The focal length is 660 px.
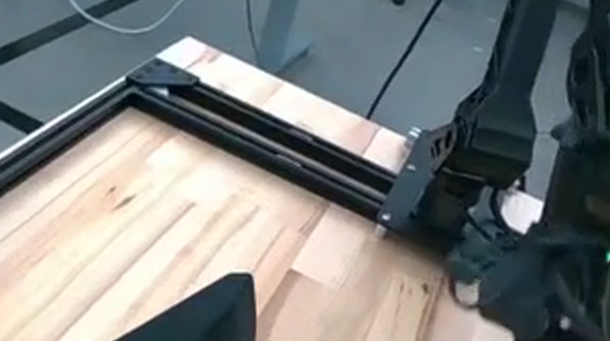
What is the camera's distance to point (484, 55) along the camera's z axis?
3.37 metres

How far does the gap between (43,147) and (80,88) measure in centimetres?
167.0

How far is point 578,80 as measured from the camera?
0.44 m

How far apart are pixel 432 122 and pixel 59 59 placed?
139.4 cm

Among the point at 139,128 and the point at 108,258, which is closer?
the point at 108,258

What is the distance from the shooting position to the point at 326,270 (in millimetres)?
639

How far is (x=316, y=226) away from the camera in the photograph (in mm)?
686

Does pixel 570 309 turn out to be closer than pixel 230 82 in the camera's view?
Yes

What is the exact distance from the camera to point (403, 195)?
28.13 inches

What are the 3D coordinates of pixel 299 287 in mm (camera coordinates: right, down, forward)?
(-3, 109, 616)

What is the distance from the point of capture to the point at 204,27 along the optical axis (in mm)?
2768

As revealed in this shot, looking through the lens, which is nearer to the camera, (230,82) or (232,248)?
(232,248)

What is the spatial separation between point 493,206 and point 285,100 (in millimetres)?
301

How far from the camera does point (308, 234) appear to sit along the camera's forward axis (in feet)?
2.21

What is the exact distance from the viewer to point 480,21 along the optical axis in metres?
3.72

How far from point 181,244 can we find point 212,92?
24.0 centimetres

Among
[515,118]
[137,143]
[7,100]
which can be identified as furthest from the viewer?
[7,100]

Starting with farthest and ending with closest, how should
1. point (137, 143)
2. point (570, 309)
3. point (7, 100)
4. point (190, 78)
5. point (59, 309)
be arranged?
point (7, 100), point (190, 78), point (137, 143), point (59, 309), point (570, 309)

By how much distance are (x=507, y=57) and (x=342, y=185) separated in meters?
0.23

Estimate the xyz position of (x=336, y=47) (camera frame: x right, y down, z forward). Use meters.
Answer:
(0.148, -0.547, 2.962)

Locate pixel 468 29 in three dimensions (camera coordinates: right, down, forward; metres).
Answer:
(0.906, -0.778, 3.581)

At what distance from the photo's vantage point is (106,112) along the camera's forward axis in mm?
730

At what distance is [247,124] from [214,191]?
12.0cm
